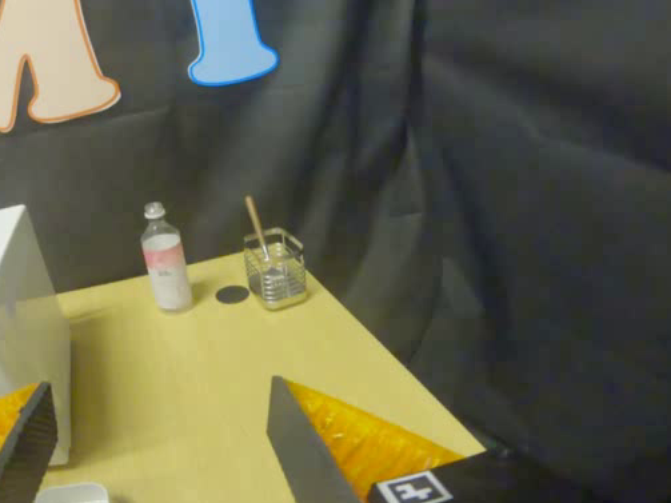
Looking at this photo, what's the depth of the spot at column 327, row 407 in m? Leave out the unit.
0.128
Looking at this photo, what's the depth of the small bottle at column 164, row 259 in m? Leave out the unit.
0.592
Looking at this photo, what's the depth of the table at column 208, row 428 in m? Leave out the unit.
0.429
